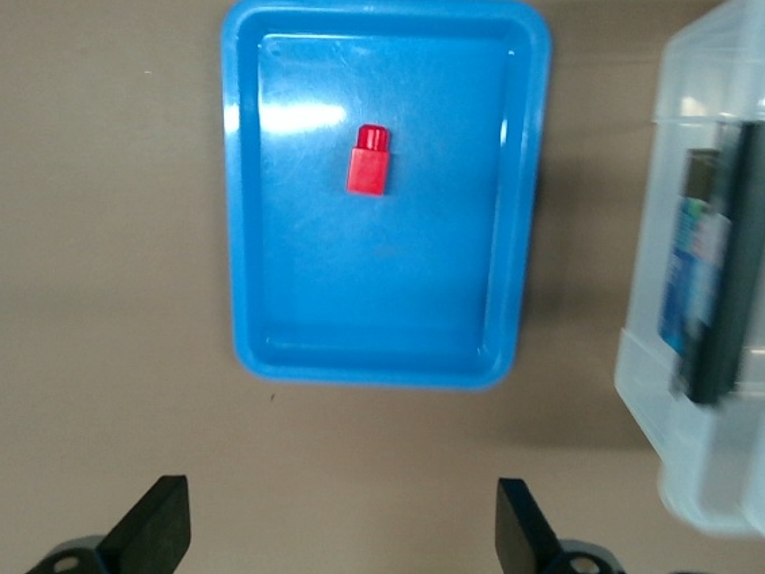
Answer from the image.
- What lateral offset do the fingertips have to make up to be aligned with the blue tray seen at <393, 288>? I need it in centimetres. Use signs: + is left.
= -2.7
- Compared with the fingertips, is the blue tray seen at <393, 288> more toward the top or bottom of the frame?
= top
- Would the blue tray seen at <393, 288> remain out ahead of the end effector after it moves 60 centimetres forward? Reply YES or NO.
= NO
